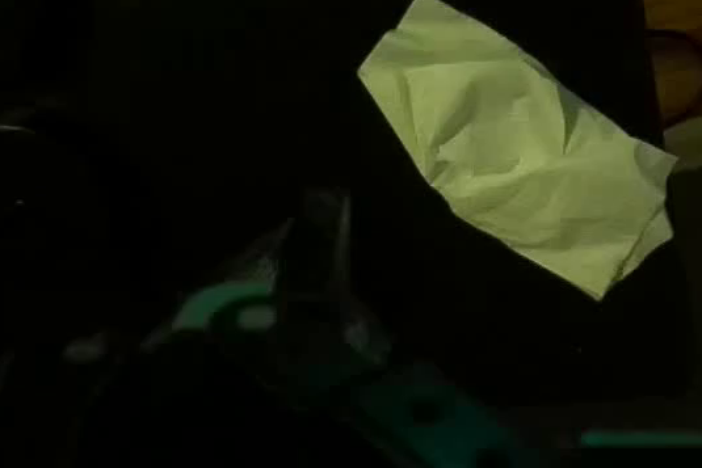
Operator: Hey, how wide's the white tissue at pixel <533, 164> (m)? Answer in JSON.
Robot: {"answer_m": 0.110}
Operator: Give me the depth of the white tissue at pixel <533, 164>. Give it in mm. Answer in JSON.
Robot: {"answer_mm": 612}
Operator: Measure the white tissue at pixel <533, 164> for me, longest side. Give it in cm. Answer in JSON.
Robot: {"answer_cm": 21.9}
